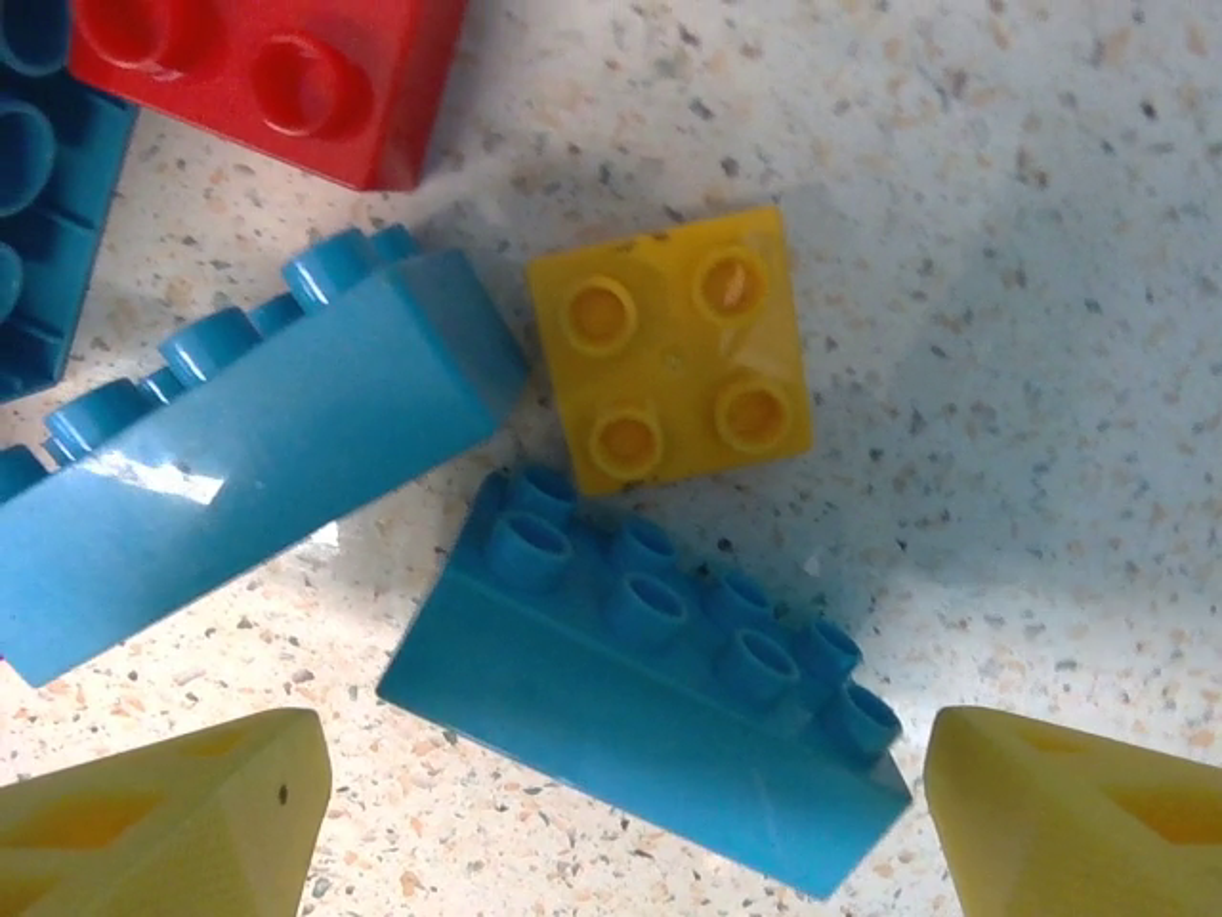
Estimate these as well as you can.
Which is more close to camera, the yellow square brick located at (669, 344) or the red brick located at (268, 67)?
The red brick.
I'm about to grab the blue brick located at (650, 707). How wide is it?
37 mm.
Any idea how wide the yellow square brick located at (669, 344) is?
31 mm.
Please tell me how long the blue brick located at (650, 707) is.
63 mm.
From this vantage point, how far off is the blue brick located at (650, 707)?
86 mm.
